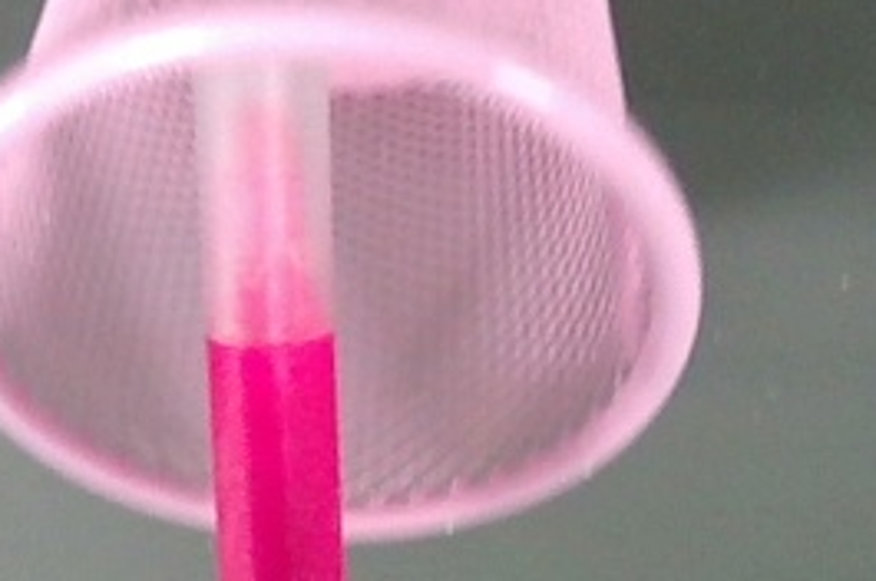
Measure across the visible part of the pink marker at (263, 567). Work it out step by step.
Physical size ≈ 1.4 cm
Edge pixels: (218, 570), (344, 564)
Size in pixels = √((344 − 218)² + (570 − 564)²) = 126 px
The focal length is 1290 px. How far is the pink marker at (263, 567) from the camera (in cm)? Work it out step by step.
Distance = focal length × physical size / size in pixels = 1290 × 1.4 / 126 = 14.3 cm
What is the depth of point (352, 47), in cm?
11.5
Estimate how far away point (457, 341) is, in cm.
18.4
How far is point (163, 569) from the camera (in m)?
0.383
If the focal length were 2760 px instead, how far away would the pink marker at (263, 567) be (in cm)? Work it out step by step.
Distance = focal length × physical size / size in pixels = 2760 × 1.4 / 126 = 30.7 cm
